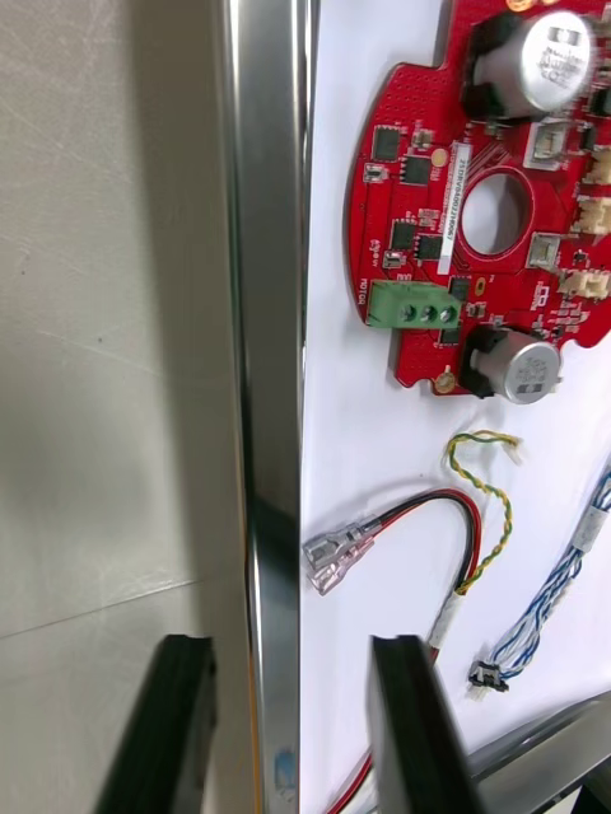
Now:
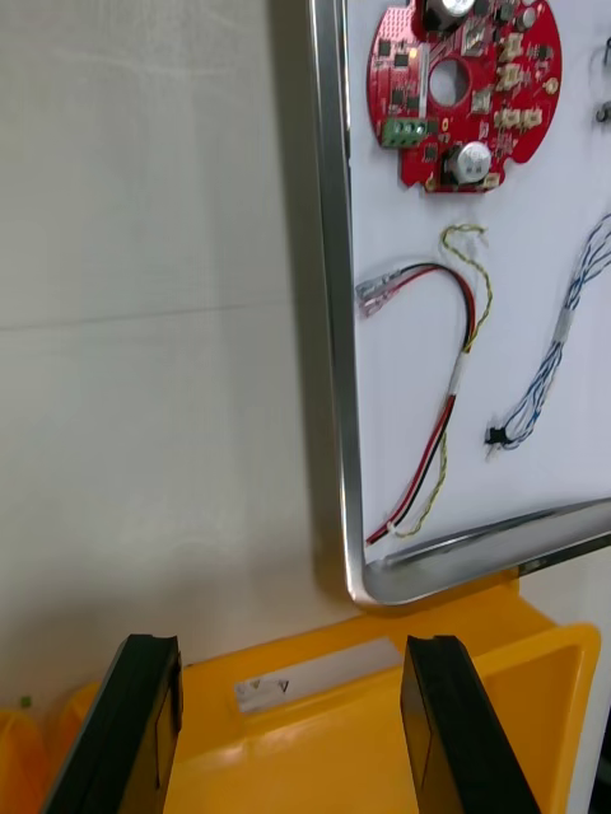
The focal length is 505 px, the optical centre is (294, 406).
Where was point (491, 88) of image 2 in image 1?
[564, 229]
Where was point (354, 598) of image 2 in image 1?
out of view
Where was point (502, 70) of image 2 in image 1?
[588, 202]
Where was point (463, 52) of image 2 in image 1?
[528, 163]
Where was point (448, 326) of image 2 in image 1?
[441, 564]
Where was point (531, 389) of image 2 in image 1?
[533, 607]
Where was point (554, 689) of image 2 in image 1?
out of view
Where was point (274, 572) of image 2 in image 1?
out of view
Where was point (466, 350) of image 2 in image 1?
[461, 592]
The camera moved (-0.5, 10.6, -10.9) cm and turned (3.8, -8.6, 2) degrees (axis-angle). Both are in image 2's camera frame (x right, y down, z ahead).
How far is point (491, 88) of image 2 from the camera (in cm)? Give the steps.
In image 1: (564, 229)
Lens distortion: small
Without the rotation = (564, 229) rotated by (-3.8, 8.6, -2) degrees = (656, 239)
Shift in x = 656 - 491 = 165 px
Pixels from centre = 656 - 294 = 362 px
Depth = (focal length × move right - pixels from centre × move ahead) / shift = (505 × (-0.5) - 362 × (-10.9)) / 165 = (-252.5 - (-3945.8)) / 165 = 3693.3 / 165 = 22.4 cm
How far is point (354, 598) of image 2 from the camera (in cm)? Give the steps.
In image 1: out of view, so can't triangulate
Depth ≈ 26.4 cm
